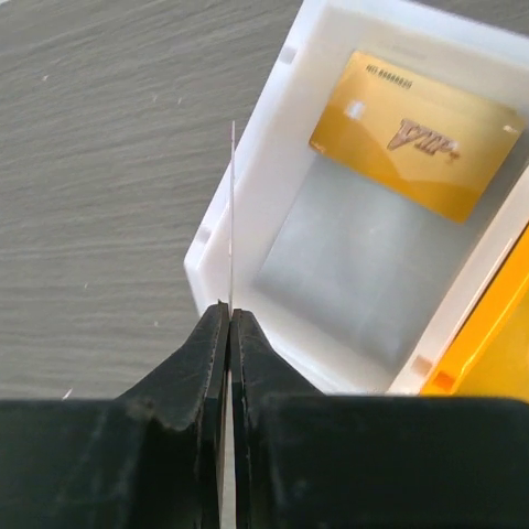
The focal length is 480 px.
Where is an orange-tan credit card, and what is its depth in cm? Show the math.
Position in the image: (418, 132)
Edge pixels: (333, 90), (496, 171)
Size in pixels = √((496 − 333)² + (171 − 90)²) = 182 px
Real size ≈ 9.0 cm
Distance from the camera = focal length × real size / size in pixels = 480 × 9.0 / 182 = 23.7 cm
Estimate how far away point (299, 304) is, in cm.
28.9
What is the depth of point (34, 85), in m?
0.383
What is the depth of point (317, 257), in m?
0.283
